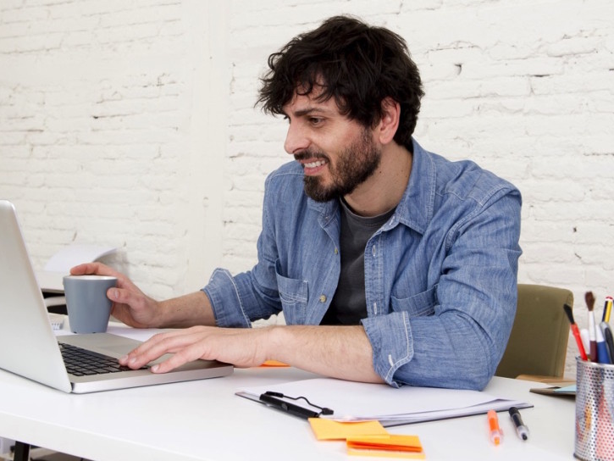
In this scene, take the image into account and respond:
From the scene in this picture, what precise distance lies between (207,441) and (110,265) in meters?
2.54

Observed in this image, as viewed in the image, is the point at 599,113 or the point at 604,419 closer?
the point at 604,419

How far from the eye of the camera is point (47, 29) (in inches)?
136

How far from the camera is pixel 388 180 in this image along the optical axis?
1609mm

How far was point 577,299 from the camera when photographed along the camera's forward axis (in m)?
2.26

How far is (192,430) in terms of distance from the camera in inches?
33.4

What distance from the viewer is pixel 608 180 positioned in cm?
224

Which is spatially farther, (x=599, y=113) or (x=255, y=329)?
(x=599, y=113)

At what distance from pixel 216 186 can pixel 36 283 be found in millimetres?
2086

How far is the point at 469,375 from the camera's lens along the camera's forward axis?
3.74 feet

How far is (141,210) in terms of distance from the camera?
3189 millimetres

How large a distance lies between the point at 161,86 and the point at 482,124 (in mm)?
1341

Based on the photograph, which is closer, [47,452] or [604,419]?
[604,419]

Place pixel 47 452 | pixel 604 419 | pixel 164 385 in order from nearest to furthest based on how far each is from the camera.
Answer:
pixel 604 419
pixel 164 385
pixel 47 452

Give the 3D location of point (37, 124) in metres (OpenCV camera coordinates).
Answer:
(-1.19, -0.47, 3.48)

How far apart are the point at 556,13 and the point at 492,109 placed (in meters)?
0.33

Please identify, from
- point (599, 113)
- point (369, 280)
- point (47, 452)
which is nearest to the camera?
point (369, 280)

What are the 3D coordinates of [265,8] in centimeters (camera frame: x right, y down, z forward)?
(-15, -82, 289)

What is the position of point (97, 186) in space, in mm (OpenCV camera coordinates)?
(-880, -183, 3310)

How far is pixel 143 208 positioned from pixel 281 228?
1617 millimetres

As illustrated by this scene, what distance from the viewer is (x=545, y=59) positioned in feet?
7.68

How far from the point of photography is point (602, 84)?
2.25m

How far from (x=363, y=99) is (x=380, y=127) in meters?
0.10
